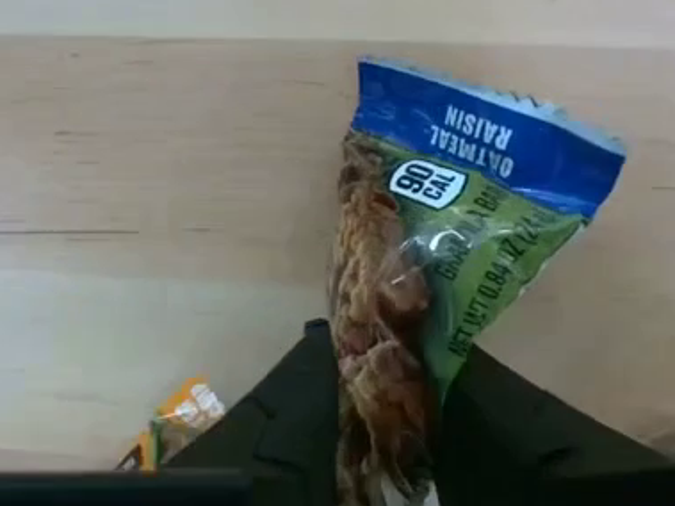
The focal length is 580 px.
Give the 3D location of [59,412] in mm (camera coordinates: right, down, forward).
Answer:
(-60, 34, 124)

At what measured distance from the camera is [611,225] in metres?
0.099

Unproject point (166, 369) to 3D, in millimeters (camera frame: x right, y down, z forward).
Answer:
(-35, 24, 118)

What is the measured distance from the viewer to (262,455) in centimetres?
6.0

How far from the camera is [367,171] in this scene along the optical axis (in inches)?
3.48

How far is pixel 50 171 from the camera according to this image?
0.107 metres

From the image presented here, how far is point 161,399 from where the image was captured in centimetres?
12.0

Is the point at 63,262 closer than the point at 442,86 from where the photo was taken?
No

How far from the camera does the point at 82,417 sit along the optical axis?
12.4cm

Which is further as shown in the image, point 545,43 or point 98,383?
point 98,383

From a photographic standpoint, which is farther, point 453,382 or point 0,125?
point 0,125

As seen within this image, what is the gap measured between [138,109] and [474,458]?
0.258 ft

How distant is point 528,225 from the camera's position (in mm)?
76

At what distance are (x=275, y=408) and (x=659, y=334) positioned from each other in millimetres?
74

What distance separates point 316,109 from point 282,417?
0.174 ft

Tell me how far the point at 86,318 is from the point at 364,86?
7.2 cm

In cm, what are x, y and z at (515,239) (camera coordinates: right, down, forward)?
(2.3, -0.2, 7.6)

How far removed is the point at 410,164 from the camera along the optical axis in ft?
0.281

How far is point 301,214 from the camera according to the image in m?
0.105

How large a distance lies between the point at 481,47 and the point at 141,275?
7.4 centimetres

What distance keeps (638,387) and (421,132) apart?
65 mm
